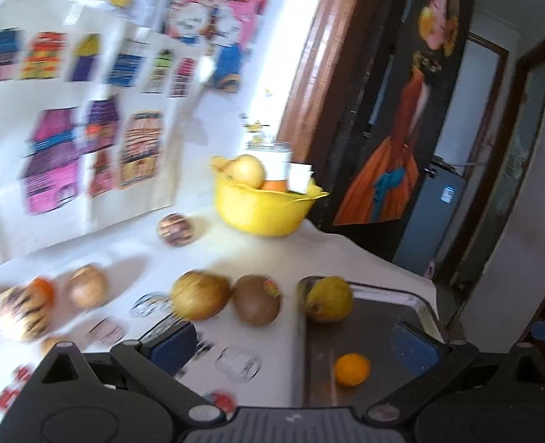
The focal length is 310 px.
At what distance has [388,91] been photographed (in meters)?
0.85

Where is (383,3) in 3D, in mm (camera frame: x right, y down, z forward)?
(295, -627, 662)

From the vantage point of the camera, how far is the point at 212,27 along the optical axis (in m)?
0.40

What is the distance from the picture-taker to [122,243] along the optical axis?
1.302 feet

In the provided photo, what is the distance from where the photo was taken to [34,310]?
0.19m

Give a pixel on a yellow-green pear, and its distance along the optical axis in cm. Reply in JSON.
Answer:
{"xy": [328, 299], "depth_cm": 33.9}

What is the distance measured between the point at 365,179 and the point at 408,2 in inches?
25.23

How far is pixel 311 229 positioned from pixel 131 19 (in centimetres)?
51.0

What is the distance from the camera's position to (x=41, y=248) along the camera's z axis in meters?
0.26

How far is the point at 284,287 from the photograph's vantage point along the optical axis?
414mm

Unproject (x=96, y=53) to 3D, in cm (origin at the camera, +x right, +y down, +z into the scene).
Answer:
(-18.7, -18.1, 24.9)

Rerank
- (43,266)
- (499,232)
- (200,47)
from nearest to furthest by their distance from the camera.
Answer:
(43,266), (200,47), (499,232)

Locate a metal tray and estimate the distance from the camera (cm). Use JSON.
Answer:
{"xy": [378, 306], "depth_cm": 40.9}

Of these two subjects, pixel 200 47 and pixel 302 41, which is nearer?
pixel 200 47

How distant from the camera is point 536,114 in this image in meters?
1.58

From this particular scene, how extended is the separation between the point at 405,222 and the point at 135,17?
1484mm

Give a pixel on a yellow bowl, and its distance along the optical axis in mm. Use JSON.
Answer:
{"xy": [261, 207], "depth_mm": 490}

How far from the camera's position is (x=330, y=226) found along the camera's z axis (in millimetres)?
971

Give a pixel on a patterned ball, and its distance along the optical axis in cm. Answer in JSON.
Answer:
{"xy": [176, 230], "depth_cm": 41.8}

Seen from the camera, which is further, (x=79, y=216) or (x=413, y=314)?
(x=413, y=314)

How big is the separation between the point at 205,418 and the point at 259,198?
430 millimetres
